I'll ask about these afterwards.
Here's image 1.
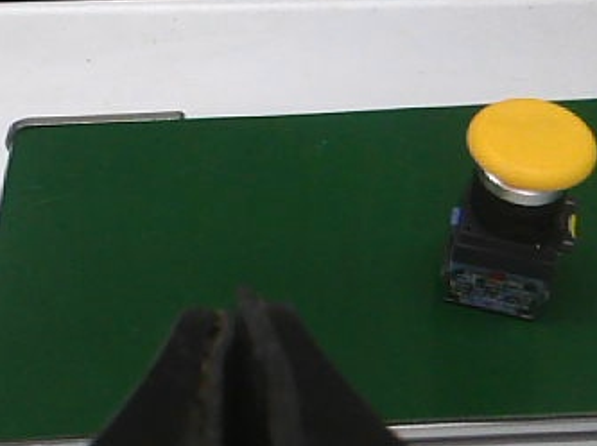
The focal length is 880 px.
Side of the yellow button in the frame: right.
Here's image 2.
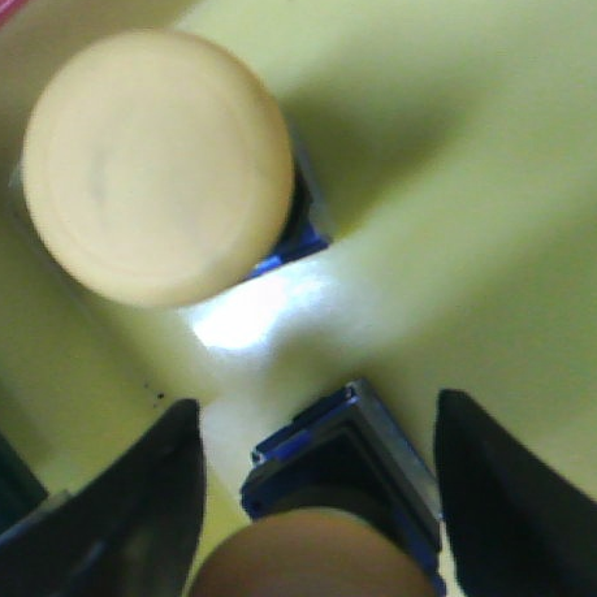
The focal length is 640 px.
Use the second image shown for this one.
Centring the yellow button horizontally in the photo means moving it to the right.
